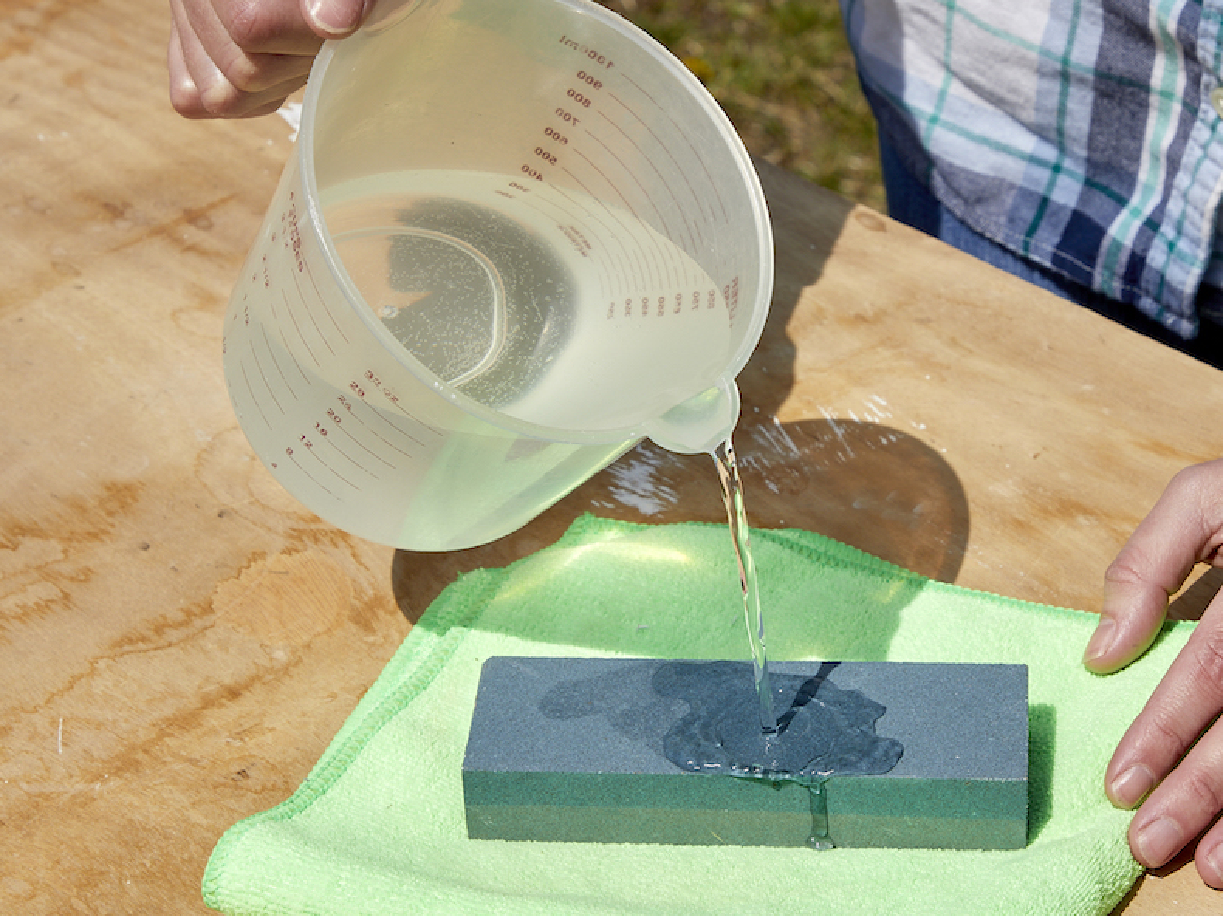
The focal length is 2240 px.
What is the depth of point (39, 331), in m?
1.004
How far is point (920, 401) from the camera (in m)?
0.971
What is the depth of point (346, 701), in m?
0.854
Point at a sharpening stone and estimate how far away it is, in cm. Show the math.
Pixel: (646, 707)
Endpoints: (468, 746), (1025, 757)
Apparent size = √((1025 - 468)² + (757 - 746)²) = 557 px
Physical size ≈ 19.8 cm
Distance = focal length × physical size / apparent size = 2240 × 19.8 / 557 = 79.6 cm
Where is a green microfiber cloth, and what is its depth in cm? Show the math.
Pixel: (709, 912)
Endpoints: (242, 822), (1126, 851)
Apparent size = √((1126 - 242)² + (851 - 822)²) = 884 px
Physical size ≈ 30.6 cm
Distance = focal length × physical size / apparent size = 2240 × 30.6 / 884 = 77.5 cm
